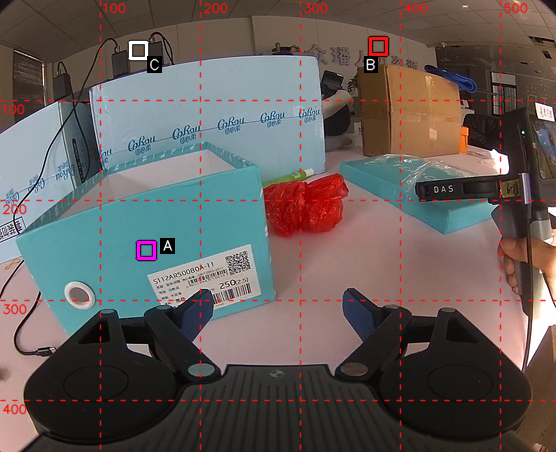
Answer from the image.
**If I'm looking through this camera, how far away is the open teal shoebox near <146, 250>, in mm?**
Approx. 161 mm.

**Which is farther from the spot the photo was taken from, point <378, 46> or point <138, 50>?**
Point <378, 46>.

